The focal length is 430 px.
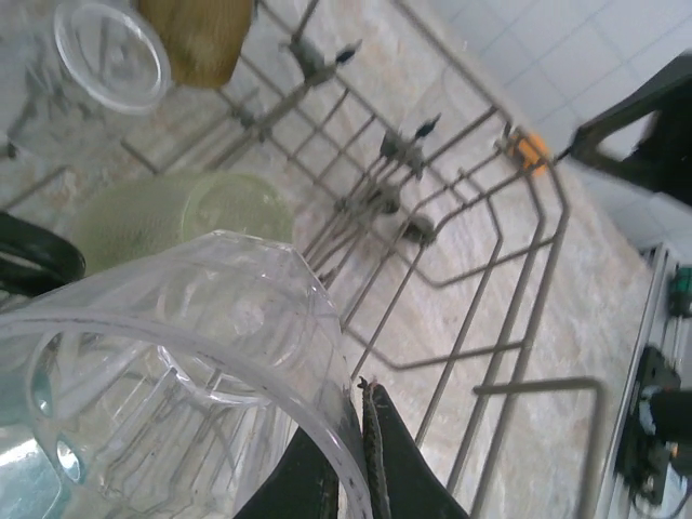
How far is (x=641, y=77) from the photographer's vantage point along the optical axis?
1.879 feet

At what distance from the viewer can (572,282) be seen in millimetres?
541

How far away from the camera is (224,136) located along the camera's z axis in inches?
14.29

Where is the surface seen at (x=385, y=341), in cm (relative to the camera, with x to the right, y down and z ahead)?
(3.6, 7.0, 37.5)

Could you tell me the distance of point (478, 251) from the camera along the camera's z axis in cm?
47.4

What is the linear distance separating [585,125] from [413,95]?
358 mm

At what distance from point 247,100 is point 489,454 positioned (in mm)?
391

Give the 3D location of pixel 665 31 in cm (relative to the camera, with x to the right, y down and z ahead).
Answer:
(40.8, -29.2, 53.4)

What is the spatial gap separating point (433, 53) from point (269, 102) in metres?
0.275

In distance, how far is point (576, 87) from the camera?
0.623m

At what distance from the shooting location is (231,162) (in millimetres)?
359

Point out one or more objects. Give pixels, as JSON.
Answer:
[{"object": "clear glass", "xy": [162, 357]}]

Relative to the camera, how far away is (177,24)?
0.257m

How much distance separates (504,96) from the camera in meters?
0.617

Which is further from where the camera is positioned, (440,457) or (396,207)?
(396,207)

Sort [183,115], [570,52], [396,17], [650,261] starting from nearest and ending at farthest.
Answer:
[183,115] → [396,17] → [570,52] → [650,261]

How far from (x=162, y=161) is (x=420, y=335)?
267 mm

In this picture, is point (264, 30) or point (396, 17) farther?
point (396, 17)
